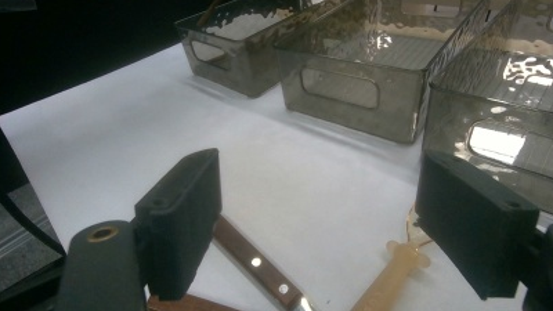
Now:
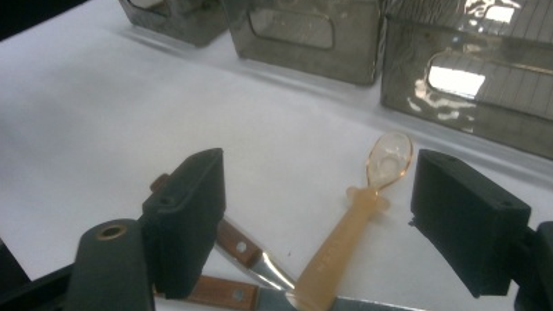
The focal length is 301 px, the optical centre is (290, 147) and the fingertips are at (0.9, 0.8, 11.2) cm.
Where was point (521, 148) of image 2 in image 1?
out of view
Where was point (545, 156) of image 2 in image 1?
out of view
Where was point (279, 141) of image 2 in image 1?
[322, 190]
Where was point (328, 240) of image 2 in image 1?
[369, 291]
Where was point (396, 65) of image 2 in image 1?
[436, 128]
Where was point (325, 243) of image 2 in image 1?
[365, 294]
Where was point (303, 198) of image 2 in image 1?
[343, 247]
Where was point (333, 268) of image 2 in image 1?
out of view
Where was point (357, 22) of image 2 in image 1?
[401, 88]
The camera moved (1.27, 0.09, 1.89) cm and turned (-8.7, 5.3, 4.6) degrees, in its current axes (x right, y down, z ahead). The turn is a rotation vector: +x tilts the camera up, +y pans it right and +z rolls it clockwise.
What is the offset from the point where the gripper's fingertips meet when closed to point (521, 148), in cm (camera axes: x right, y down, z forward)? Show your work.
In image 1: out of view, so can't triangulate
Depth: about 19.7 cm
Right of the camera: about 15.3 cm
Down from the camera: about 0.1 cm
Offset = (right, down, depth) - fingertips = (15.3, 0.1, 19.7) - (0.9, 0.8, 11.2) = (14.4, -0.7, 8.5) cm
Is that point where the fingertips would close? no
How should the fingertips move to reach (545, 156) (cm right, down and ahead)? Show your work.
In image 1: out of view, so can't triangulate
Depth: about 19.2 cm
Right of the camera = (x - centre x) * depth / focal length = (545 - 290) * 19.2 / 301 = 16.3 cm
Down from the camera = (y - centre y) * depth / focal length = (156 - 147) * 19.2 / 301 = 0.6 cm
Offset = (right, down, depth) - fingertips = (16.3, 0.6, 19.2) - (0.9, 0.8, 11.2) = (15.4, -0.2, 8.0) cm
Is that point where the fingertips would close? no
